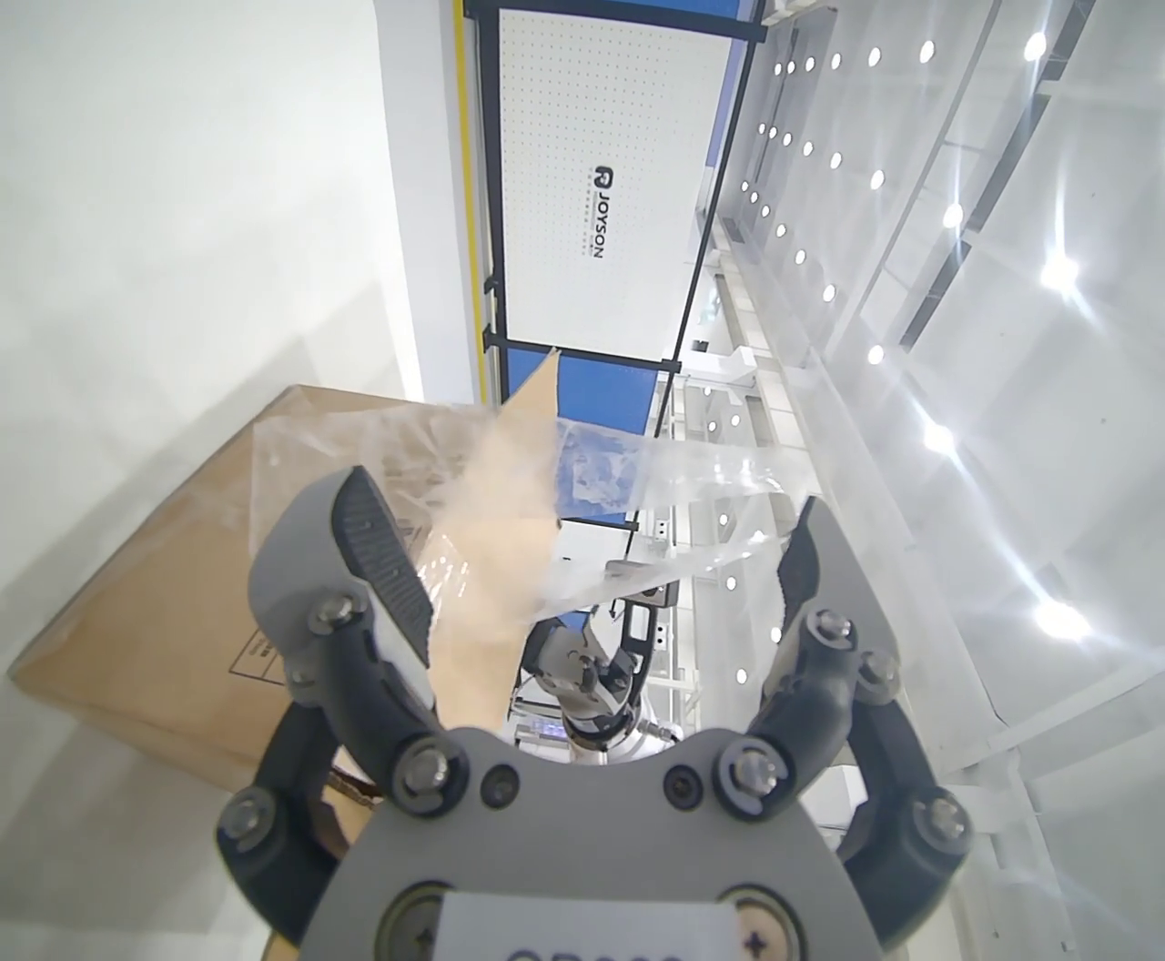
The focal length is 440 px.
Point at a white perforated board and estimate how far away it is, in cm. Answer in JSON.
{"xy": [624, 98], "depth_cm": 178.5}
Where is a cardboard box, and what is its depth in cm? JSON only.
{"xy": [159, 655], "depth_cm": 18.2}
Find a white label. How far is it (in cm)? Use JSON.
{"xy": [479, 925], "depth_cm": 4.6}
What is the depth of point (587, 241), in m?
2.182
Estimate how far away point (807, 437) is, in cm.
562.0
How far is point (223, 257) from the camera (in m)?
0.252
